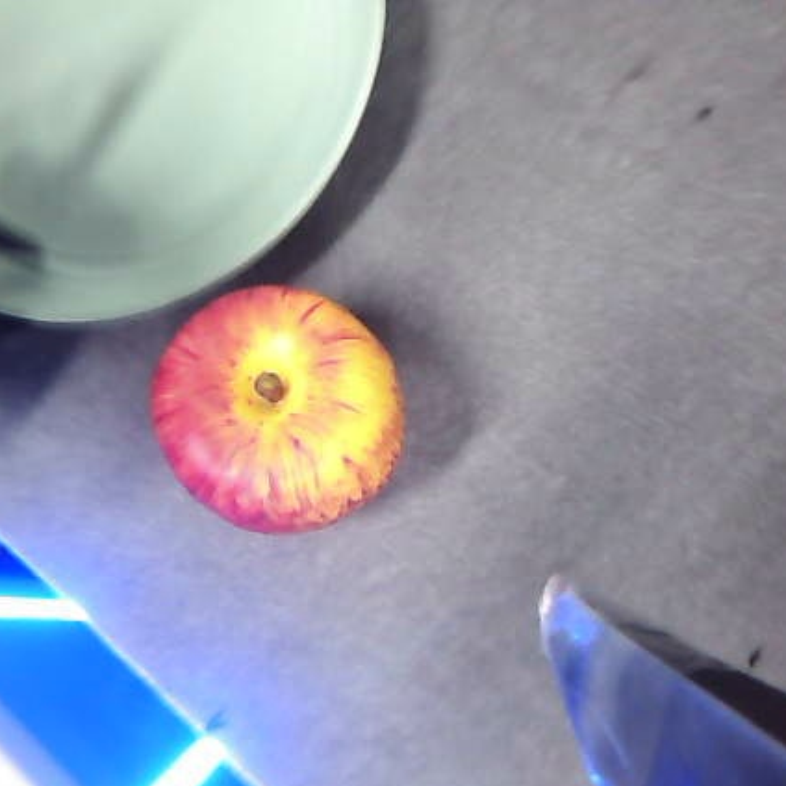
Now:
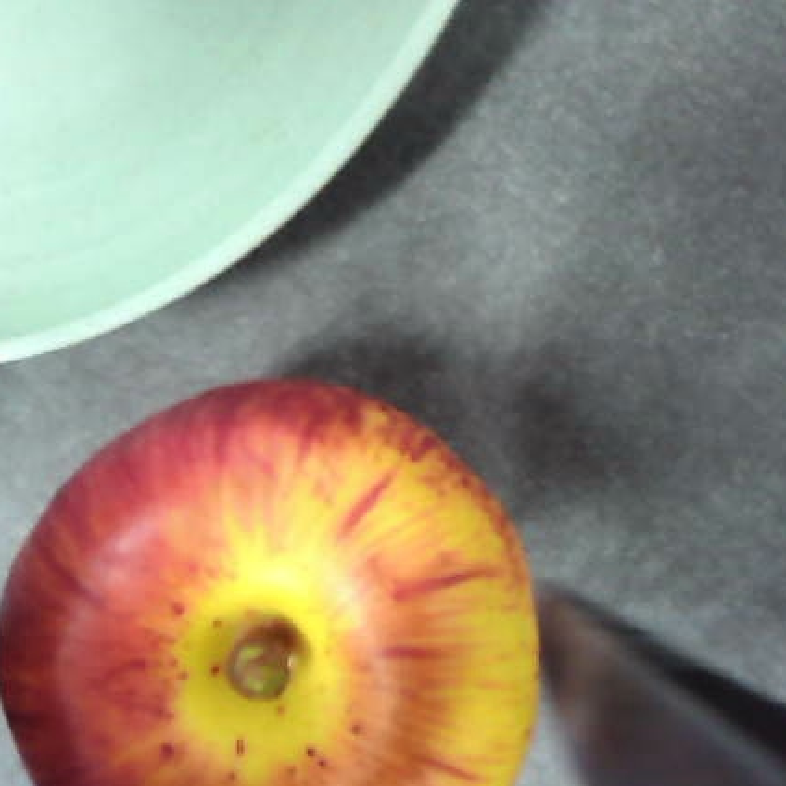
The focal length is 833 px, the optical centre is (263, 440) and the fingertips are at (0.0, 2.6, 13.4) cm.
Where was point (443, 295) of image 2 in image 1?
[364, 285]
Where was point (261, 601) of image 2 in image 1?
[269, 365]
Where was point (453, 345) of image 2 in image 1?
[369, 309]
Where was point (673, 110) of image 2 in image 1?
[466, 191]
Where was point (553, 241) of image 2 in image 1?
[415, 256]
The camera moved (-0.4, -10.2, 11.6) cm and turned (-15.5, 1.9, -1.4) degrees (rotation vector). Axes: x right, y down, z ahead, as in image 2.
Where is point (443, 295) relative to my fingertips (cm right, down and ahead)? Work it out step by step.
In image 1: (364, 285)
Lens distortion: small
Corrected for the turn = (364, 285) rotated by (15.5, -1.9, 1.4) degrees = (351, 37)
Shift in y = 37 - 295 = -258 px
Pixels from centre = 37 - 440 = -403 px
Depth = (focal length × move down - pixels from centre × move ahead) / shift = (833 × (-10.2) - (-403) × 11.6) / (-258) = (-8496.6 - (-4674.8)) / (-258) = -3821.8 / (-258) = 14.8 cm
Right of the camera = (x - centre x) × depth / focal length = (443 - 263) × 14.8 / 833 = 3.2 cm
Down from the camera = (y - centre y) × depth / focal length = (295 - 440) × 14.8 / 833 = -2.6 cm
Offset = (right, down, depth) - fingertips = (3.2, -2.6, 14.8) - (0.0, 2.6, 13.4) = (3.2, -5.2, 1.4) cm
Would the fingertips close on that exact spot? no
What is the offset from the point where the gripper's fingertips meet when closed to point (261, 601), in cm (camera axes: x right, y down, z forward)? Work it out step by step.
In image 1: (269, 365)
Lens distortion: small
Corrected for the turn = (269, 365) rotated by (15.5, -1.9, 1.4) degrees = (246, 126)
Shift in y = 126 - 601 = -475 px
Pixels from centre = 126 - 440 = -314 px
Depth = (focal length × move down - pixels from centre × move ahead) / shift = (833 × (-10.2) - (-314) × 11.6) / (-475) = (-8496.6 - (-3642.4)) / (-475) = -4854.2 / (-475) = 10.2 cm
Right of the camera = (x - centre x) × depth / focal length = (261 - 263) × 10.2 / 833 = 0.0 cm
Down from the camera = (y - centre y) × depth / focal length = (601 - 440) × 10.2 / 833 = 2.0 cm
Offset = (right, down, depth) - fingertips = (0.0, 2.0, 10.2) - (0.0, 2.6, 13.4) = (0.0, -0.6, -3.2) cm
Would the fingertips close on that exact spot? maybe
